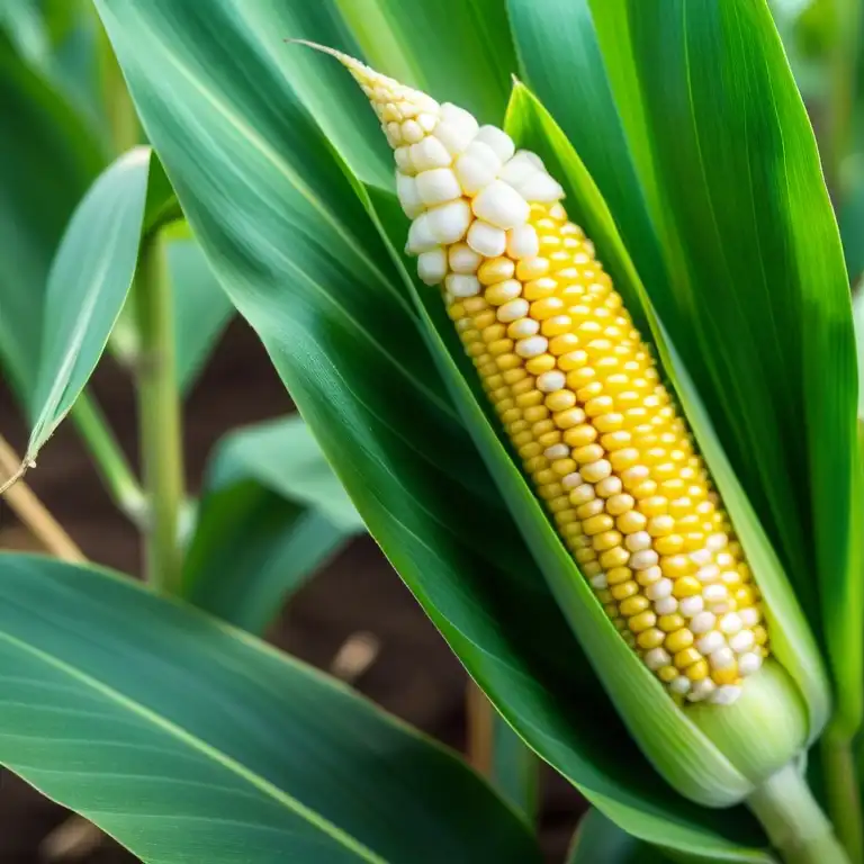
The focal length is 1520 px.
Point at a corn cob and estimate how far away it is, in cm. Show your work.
Location: (573, 392)
Edge pixels: (320, 46), (738, 696)
Size in the image = sqrt((738 - 320)^2 + (696 - 46)^2) = 773 px
Actual size: about 22.4 cm
Distance from the camera = focal length * actual size / size in the image = 1520 * 22.4 / 773 = 44.0 cm
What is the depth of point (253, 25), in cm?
46.2
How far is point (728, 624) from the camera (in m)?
0.45
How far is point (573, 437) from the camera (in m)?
0.44
